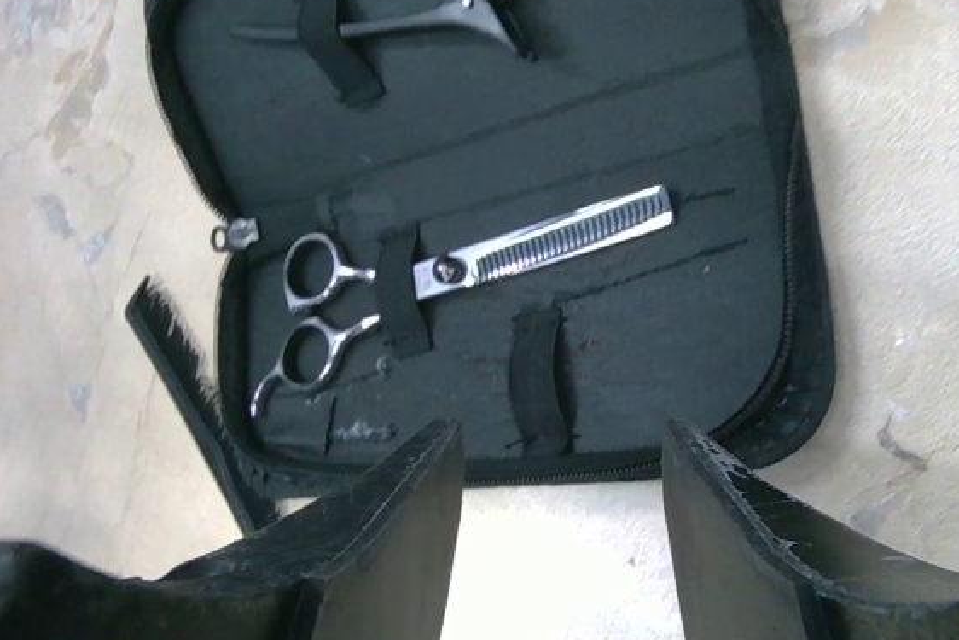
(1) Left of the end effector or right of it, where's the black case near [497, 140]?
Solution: left
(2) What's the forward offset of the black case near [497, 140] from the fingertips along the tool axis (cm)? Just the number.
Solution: 10.9
